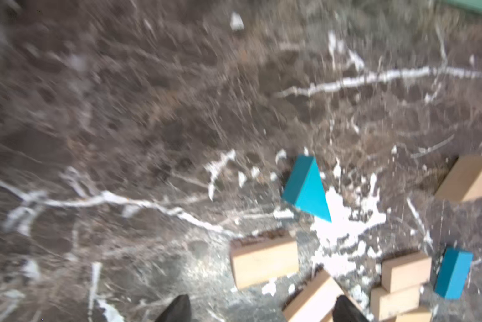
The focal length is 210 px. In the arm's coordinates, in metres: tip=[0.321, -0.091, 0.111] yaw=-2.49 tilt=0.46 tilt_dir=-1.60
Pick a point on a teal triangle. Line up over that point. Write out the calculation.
Teal triangle: at (303, 193)
Going straight down, the gripper lands at: (228, 237)
Offset right in the image ≈ 0.056 m
Offset up in the image ≈ 0.038 m
Image right, in the arm's axes = (cos(yaw), sin(yaw)) = (cos(-2.49), sin(-2.49)) = (-0.795, -0.606)
Image up, in the arm's axes = (-sin(yaw), cos(yaw)) = (0.606, -0.795)
Move = offset right * image right + offset up * image up = 0.056 * (-0.795, -0.606) + 0.038 * (0.606, -0.795) = (-0.021, -0.064) m
New position = tip + move = (0.321, -0.091) + (-0.021, -0.064) = (0.300, -0.155) m
Length of the move = sqrt((-0.021)^2 + (-0.064)^2) = 0.067 m
Lined up to begin with (within 0.02 m)? 0.067 >= 0.02, so no
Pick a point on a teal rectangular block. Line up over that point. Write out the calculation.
Teal rectangular block: at (458, 259)
Going straight down, the gripper lands at: (228, 237)
Offset right in the image ≈ 0.282 m
Offset up in the image ≈ -0.051 m
Image right, in the arm's axes = (cos(yaw), sin(yaw)) = (cos(-2.49), sin(-2.49)) = (-0.795, -0.606)
Image up, in the arm's axes = (-sin(yaw), cos(yaw)) = (0.606, -0.795)
Move = offset right * image right + offset up * image up = 0.282 * (-0.795, -0.606) + (-0.051) * (0.606, -0.795) = (-0.255, -0.130) m
New position = tip + move = (0.321, -0.091) + (-0.255, -0.130) = (0.066, -0.221) m
Length of the move = sqrt((-0.255)^2 + (-0.130)^2) = 0.286 m
Lined up to begin with (within 0.02 m)? 0.286 >= 0.02, so no
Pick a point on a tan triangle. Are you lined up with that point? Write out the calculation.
Tan triangle: at (464, 186)
Going straight down, the gripper lands at: (228, 237)
Offset right in the image ≈ 0.252 m
Offset up in the image ≈ 0.037 m
Image right, in the arm's axes = (cos(yaw), sin(yaw)) = (cos(-2.49), sin(-2.49)) = (-0.795, -0.606)
Image up, in the arm's axes = (-sin(yaw), cos(yaw)) = (0.606, -0.795)
Move = offset right * image right + offset up * image up = 0.252 * (-0.795, -0.606) + 0.037 * (0.606, -0.795) = (-0.178, -0.182) m
New position = tip + move = (0.321, -0.091) + (-0.178, -0.182) = (0.143, -0.273) m
Length of the move = sqrt((-0.178)^2 + (-0.182)^2) = 0.255 m
Lined up (within 0.02 m)? 0.255 >= 0.02, so no
